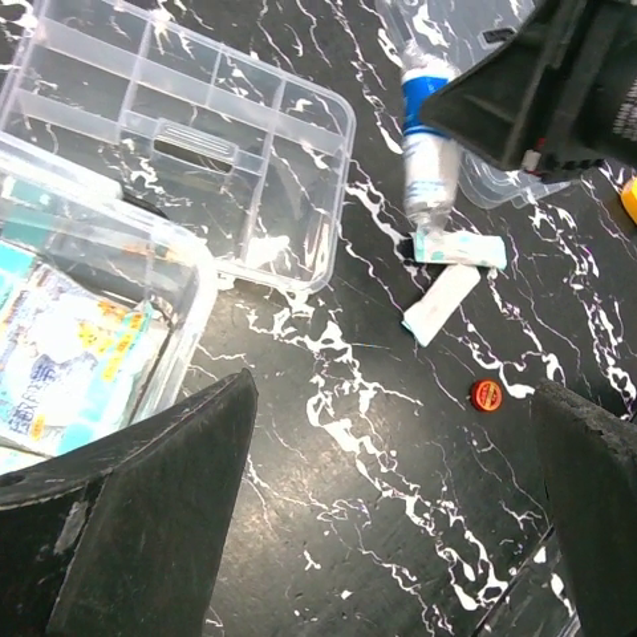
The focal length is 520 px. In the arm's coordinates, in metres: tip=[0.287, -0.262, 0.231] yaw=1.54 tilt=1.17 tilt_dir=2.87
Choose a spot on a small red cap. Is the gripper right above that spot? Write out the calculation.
Small red cap: at (487, 394)
Spot straight below the gripper: (233, 418)
Gap right in the image ~ 0.196 m
Gap up in the image ~ 0.024 m
Image right, in the arm's axes = (cos(yaw), sin(yaw)) = (cos(1.54), sin(1.54)) = (0.031, 1.000)
Image up, in the arm's axes = (-sin(yaw), cos(yaw)) = (-1.000, 0.031)
Move = gap right * image right + gap up * image up = 0.196 * (0.031, 1.000) + 0.024 * (-1.000, 0.031) = (-0.018, 0.197) m
Goal = tip + move = (0.287, -0.262) + (-0.018, 0.197) = (0.269, -0.065) m
Distance to move = sqrt((-0.018)**2 + 0.197**2) = 0.198 m
Lined up (within 0.02 m)? 0.198 >= 0.02, so no
